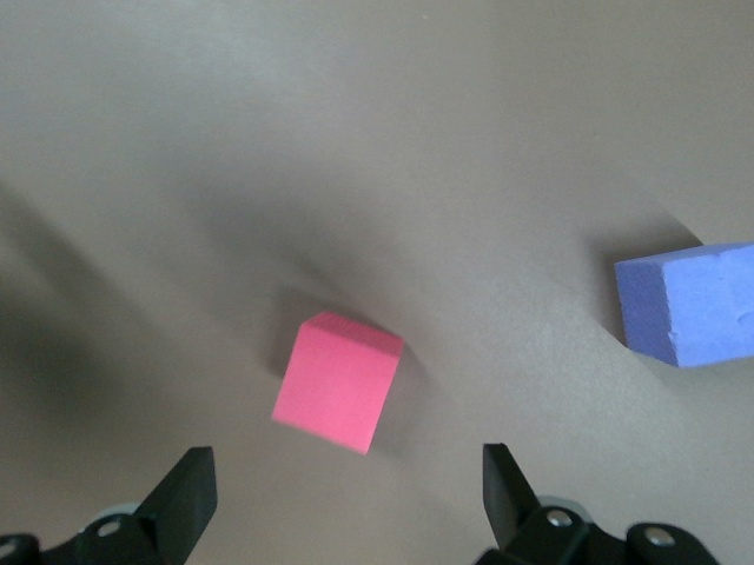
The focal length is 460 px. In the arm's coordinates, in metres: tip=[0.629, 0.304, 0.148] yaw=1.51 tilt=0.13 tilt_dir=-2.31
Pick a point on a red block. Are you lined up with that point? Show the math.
Red block: at (338, 381)
Going straight down, the gripper lands at: (375, 384)
Gap right in the picture ≈ -0.020 m
Gap up in the picture ≈ 0.002 m
Picture right, in the arm's axes = (cos(yaw), sin(yaw)) = (cos(1.51), sin(1.51)) = (0.061, 0.998)
Picture up, in the arm's axes = (-sin(yaw), cos(yaw)) = (-0.998, 0.061)
Move = gap right × picture right + gap up × picture up = -0.020 × (0.061, 0.998) + 0.002 × (-0.998, 0.061) = (-0.003, -0.020) m
Goal = tip + move = (0.629, 0.304) + (-0.003, -0.020) = (0.626, 0.284) m
Distance to move = √((-0.003)² + (-0.020)²) = 0.02022 m
Lined up (within 0.02 m)? 0.02022 ≥ 0.02, so no
